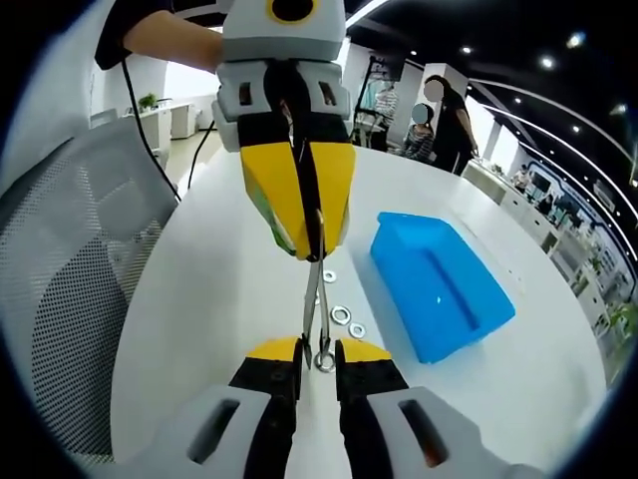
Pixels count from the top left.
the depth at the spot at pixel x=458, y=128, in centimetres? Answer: 106.7 cm, roughly.
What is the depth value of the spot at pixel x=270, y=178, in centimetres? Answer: Depth: 7.4 cm.
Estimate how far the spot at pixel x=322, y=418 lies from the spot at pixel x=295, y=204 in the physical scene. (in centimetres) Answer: My estimate is 13.7 cm.
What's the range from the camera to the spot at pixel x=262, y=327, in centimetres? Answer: It's roughly 15.5 cm from the lens.
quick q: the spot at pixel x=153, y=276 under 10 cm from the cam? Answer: No
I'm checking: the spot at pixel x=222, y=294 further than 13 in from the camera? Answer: No
